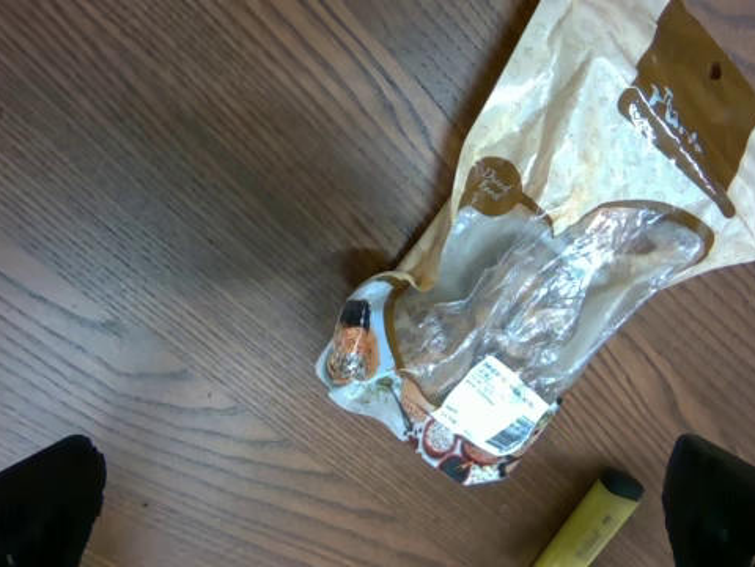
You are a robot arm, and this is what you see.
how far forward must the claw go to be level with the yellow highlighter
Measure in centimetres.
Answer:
12.8 centimetres
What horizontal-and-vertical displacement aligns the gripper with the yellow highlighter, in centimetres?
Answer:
Right: 13.1 centimetres, down: 16.1 centimetres
